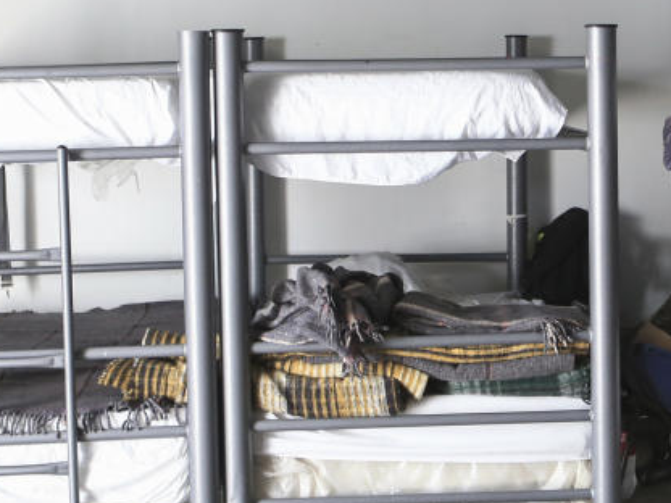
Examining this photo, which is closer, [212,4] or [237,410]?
[237,410]

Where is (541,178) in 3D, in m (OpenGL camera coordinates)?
(0.79, 0.28, -5.69)

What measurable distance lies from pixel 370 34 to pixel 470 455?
2215 millimetres

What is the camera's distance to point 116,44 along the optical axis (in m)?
5.66

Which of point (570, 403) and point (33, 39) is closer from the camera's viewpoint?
point (570, 403)

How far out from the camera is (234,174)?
376cm

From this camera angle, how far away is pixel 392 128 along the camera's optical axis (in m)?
3.76

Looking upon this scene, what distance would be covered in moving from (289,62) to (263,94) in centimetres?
15

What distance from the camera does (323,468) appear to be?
3.93 metres

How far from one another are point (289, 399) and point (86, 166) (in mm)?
2013

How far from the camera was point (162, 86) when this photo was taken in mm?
3800

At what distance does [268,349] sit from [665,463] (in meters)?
2.20

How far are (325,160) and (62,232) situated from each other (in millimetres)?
677

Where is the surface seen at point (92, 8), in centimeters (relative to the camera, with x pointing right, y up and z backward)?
(-89, 90, -564)

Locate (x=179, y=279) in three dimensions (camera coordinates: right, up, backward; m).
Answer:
(-0.58, -0.10, -5.70)

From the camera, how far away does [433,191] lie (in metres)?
5.69

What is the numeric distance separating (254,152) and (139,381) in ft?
2.28

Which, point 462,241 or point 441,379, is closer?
point 441,379

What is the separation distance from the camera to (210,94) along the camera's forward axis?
378cm

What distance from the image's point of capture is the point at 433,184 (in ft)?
18.7

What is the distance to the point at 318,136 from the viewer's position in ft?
12.5
